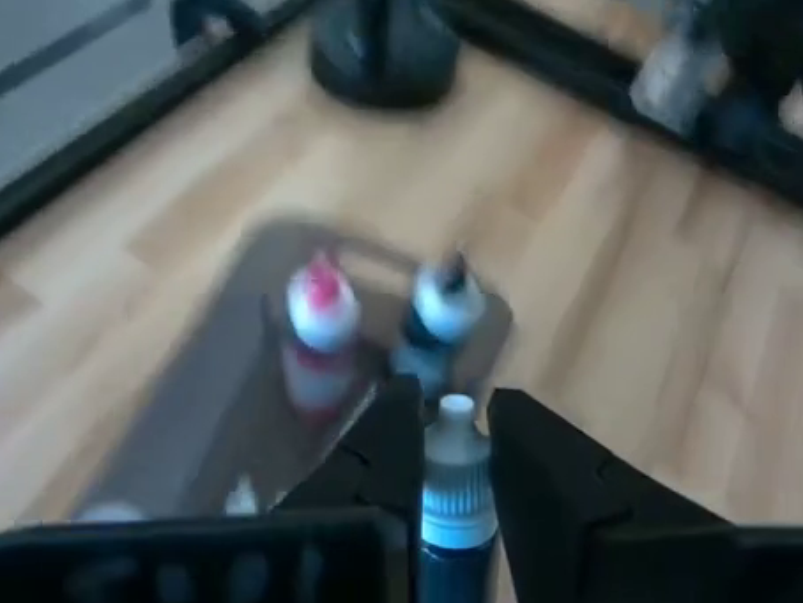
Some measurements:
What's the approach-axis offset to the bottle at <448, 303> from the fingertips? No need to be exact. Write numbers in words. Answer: Sixteen centimetres.
